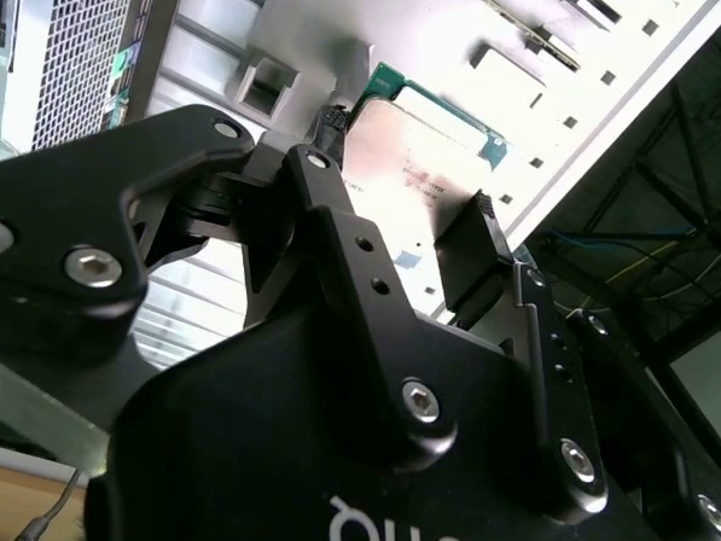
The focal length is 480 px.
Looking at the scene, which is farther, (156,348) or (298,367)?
(156,348)

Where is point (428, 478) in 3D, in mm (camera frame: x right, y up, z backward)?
(10, -29, -68)

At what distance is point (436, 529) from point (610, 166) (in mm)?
1393

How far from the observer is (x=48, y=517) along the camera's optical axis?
1.873 feet

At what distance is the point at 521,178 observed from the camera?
0.40m

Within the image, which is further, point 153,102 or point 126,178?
point 153,102

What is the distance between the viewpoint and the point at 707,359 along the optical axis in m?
1.21

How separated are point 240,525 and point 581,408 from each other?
0.06m

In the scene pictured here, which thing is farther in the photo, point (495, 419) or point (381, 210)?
point (381, 210)

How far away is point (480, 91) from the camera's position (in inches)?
13.79

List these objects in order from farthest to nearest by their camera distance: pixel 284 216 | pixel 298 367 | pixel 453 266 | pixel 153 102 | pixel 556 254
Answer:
pixel 556 254 → pixel 153 102 → pixel 453 266 → pixel 284 216 → pixel 298 367

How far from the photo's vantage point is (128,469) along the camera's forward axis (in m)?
0.06

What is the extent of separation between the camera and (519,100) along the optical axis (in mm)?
346

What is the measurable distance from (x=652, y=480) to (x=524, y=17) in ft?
1.03

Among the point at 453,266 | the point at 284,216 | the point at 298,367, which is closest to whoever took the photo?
the point at 298,367

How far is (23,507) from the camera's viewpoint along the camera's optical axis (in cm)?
97.7

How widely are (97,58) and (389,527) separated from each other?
0.29 m

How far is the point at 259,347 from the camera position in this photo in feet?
0.24

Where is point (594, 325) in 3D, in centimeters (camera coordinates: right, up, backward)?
(6.2, -1.4, -12.5)

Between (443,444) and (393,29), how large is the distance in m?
0.32

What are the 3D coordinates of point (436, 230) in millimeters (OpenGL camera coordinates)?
(25, 13, -156)

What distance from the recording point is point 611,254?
1.42 metres

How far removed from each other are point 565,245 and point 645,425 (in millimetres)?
1410
